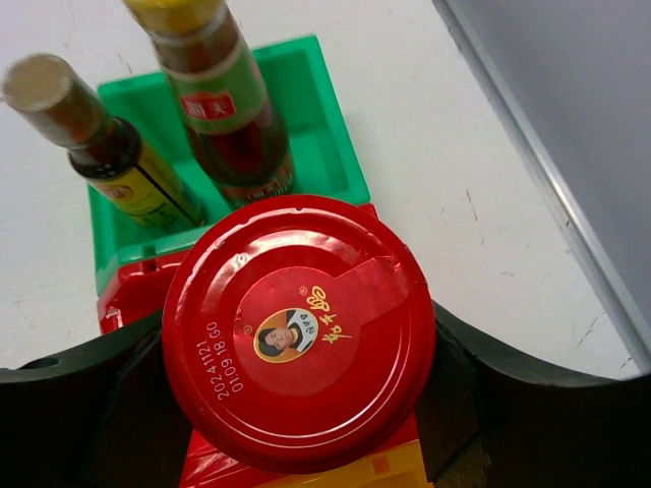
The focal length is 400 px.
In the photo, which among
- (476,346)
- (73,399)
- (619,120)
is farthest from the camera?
(619,120)

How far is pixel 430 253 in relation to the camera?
0.291 meters

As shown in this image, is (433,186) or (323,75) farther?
(433,186)

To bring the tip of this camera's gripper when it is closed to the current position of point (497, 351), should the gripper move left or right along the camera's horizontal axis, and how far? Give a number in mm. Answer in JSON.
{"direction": "right", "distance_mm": 44}

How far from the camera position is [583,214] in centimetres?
31.8

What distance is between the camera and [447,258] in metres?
0.290

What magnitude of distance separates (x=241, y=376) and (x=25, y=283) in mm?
286

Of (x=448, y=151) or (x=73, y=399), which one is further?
(x=448, y=151)

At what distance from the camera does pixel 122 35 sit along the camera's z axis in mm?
354

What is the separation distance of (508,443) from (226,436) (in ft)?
0.179

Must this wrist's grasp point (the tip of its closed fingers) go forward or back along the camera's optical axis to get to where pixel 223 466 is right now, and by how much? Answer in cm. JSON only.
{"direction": "forward", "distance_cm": 3.8}

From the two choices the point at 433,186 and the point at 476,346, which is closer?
the point at 476,346

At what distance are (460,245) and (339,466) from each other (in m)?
0.234

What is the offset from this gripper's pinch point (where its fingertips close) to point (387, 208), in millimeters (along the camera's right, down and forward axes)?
(53, -48, 152)

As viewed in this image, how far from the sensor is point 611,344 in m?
0.271

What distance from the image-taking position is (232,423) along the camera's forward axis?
84 millimetres

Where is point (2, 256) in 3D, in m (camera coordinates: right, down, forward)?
(-0.243, 0.005, 0.295)

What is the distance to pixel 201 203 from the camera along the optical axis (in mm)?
295

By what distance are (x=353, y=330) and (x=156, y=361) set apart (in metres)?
0.048

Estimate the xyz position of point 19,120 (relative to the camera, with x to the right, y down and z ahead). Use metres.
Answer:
(-0.256, -0.109, 0.329)

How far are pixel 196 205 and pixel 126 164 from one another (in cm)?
8.3

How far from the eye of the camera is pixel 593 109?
29.9cm

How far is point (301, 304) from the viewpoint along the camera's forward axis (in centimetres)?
9.2

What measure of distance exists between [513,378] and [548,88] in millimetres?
348

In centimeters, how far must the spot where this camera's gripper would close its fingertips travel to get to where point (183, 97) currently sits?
9.4

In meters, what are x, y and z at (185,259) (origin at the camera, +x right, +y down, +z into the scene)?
(-0.034, 0.002, 0.096)

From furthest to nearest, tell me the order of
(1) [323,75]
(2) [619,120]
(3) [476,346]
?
(2) [619,120] → (1) [323,75] → (3) [476,346]
